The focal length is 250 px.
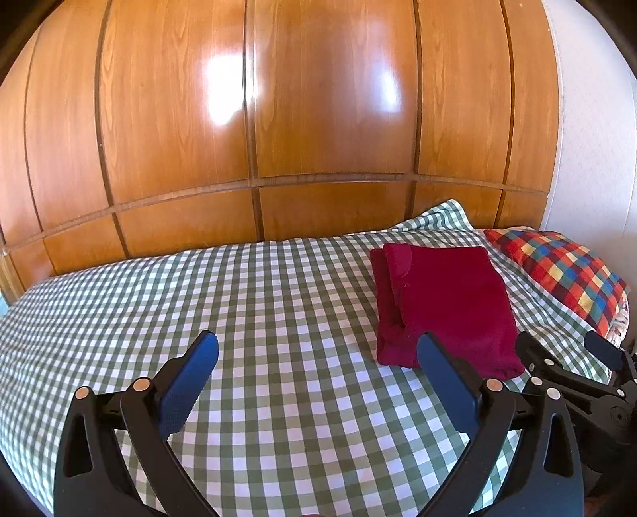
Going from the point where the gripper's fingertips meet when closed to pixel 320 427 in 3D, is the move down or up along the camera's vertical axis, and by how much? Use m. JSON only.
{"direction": "down", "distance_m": 0.133}

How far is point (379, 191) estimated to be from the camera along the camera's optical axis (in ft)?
1.965

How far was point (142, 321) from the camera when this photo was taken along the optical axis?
0.330 m

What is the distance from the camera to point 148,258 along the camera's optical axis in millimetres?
493

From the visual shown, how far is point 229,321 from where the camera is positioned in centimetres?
34.1

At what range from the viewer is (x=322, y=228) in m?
0.618

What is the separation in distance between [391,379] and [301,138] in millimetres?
495

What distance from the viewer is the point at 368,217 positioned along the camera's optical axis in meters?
0.631

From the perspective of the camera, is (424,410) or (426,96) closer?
(424,410)

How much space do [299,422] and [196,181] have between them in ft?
1.706

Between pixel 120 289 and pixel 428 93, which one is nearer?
pixel 120 289

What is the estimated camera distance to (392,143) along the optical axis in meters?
0.540

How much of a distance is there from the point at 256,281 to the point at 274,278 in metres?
0.033

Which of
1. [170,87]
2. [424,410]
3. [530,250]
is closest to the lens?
[424,410]

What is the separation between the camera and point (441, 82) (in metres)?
0.465

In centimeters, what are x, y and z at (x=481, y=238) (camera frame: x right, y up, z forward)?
(45.8, 7.4, 59.0)

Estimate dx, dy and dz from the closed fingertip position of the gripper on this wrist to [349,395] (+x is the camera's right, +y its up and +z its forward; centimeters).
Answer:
(3.4, -11.3, 11.8)

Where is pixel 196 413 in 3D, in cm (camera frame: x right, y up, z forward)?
(-13.8, -16.7, 21.5)

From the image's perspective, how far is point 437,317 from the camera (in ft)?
0.867

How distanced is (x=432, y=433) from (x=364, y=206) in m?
0.529

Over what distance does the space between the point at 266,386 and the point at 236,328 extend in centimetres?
10.6

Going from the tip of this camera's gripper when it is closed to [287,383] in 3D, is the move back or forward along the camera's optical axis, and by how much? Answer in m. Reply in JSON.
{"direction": "forward", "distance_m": 0.130}

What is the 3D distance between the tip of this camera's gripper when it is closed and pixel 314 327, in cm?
21.4

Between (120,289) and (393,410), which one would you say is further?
(120,289)

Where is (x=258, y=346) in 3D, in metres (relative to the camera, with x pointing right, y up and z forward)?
(-0.080, -0.108, 0.304)

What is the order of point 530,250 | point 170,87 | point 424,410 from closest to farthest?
1. point 424,410
2. point 170,87
3. point 530,250

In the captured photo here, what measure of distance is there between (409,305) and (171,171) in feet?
1.816
